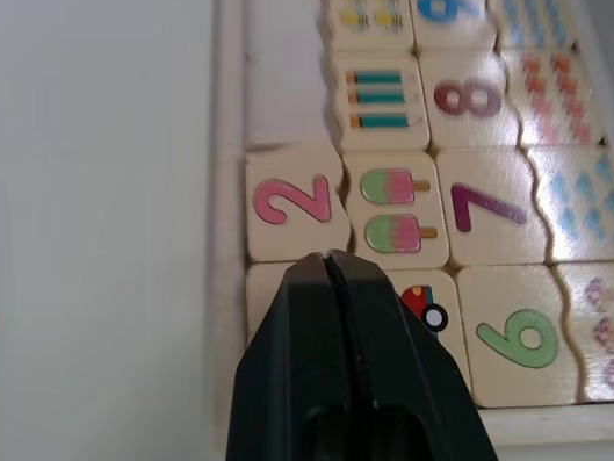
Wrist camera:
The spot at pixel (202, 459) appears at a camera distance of 10.8 cm.
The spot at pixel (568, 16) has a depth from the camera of 16.1 cm.
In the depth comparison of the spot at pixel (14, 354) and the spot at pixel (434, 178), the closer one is the spot at pixel (14, 354).
